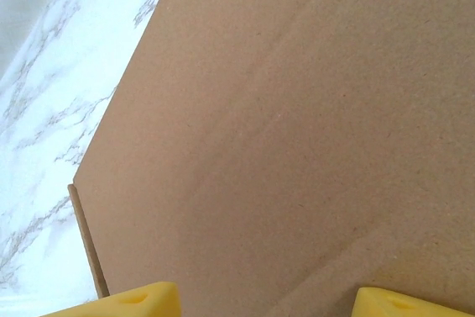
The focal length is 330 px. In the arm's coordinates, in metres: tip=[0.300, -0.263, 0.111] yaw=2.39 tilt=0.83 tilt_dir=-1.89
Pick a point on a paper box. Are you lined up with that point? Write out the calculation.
Paper box: pixel (336, 150)
Going straight down, the gripper lands at: (290, 297)
Error right in the picture ~ 0.020 m
Error up in the picture ~ 0.045 m
Picture right, in the arm's axes = (cos(yaw), sin(yaw)) = (cos(2.39), sin(2.39)) = (-0.731, 0.683)
Picture up, in the arm's axes = (-sin(yaw), cos(yaw)) = (-0.683, -0.731)
Move = error right * picture right + error up * picture up = 0.020 * (-0.731, 0.683) + 0.045 * (-0.683, -0.731) = (-0.045, -0.019) m
New position = tip + move = (0.300, -0.263) + (-0.045, -0.019) = (0.255, -0.282) m
Length of the move = sqrt((-0.045)**2 + (-0.019)**2) = 0.049 m
Lined up (within 0.02 m)? 0.049 >= 0.02, so no
